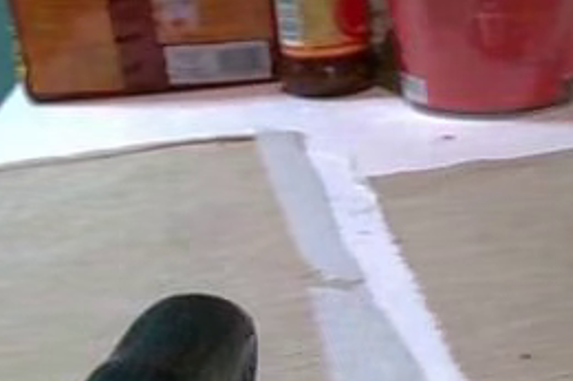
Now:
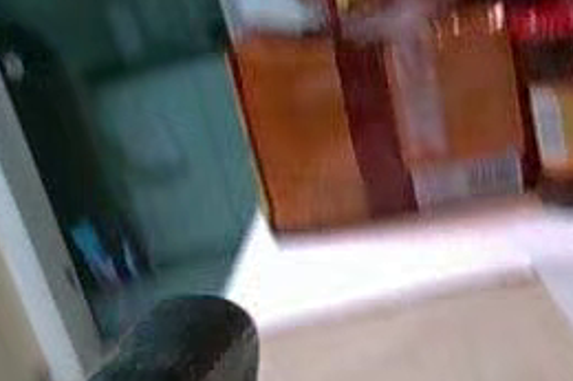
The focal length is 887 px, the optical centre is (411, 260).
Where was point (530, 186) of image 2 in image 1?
[275, 75]
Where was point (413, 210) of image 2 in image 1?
[166, 87]
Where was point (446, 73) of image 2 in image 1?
out of view
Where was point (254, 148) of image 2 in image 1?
[10, 8]
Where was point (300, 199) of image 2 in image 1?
[57, 66]
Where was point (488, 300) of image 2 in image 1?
[205, 156]
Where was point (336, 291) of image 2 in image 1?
[73, 144]
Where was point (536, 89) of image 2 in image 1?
out of view
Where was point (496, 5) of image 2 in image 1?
out of view
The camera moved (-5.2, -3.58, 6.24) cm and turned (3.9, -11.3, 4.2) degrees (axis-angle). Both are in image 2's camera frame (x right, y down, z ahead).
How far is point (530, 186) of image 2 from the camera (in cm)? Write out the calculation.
Same point in image 1: (275, 75)
Lens distortion: small
With the camera's turn undone = (275, 75) rotated by (-3.9, 11.3, -4.2) degrees = (441, 143)
Disparity in x = 441 - 530 = -89 px
Pixels from centre = 441 - 411 = 30 px
Depth = (focal length * move right - pixels from centre * move ahead) / disparity = (887 * (-5.2) - 30 * 6.24) / (-89) = (-4612.4 - 187.2) / (-89) = -4799.6 / (-89) = 53.9 cm
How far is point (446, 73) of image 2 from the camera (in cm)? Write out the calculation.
Same point in image 1: out of view, so can't triangulate
Estimated depth ~ 51.2 cm
